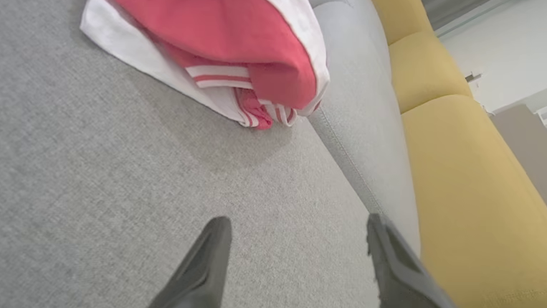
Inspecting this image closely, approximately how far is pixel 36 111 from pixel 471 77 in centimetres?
261.6

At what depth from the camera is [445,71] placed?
1833 millimetres

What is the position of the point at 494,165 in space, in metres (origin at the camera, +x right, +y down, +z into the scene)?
(0.710, 0.034, 1.081)

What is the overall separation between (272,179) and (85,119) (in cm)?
14.5

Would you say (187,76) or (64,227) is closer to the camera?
(64,227)

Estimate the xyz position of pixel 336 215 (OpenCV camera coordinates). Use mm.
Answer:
(67, 65, 363)

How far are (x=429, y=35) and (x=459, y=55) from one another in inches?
14.46

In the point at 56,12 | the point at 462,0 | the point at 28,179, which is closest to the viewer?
the point at 28,179

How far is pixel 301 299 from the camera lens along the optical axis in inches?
9.69

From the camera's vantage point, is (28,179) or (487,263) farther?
(487,263)

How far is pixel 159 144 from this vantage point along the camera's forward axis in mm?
204

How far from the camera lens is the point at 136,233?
6.61 inches

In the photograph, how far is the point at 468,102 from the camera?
1.523 m

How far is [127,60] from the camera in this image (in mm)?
210

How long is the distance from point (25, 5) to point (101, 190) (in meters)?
0.094

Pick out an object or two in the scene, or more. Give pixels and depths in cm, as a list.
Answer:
- garment (218, 15): 22.1 cm

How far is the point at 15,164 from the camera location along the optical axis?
0.141m

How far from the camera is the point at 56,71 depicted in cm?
17.4
